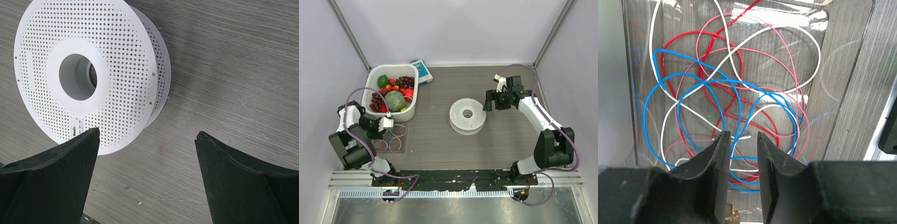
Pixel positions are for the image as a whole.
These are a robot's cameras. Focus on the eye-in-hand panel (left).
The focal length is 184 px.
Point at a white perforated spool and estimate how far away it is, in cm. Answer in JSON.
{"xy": [126, 70], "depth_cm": 19.2}
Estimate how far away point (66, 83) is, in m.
0.23
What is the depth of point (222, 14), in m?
0.21
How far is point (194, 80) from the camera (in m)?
0.24
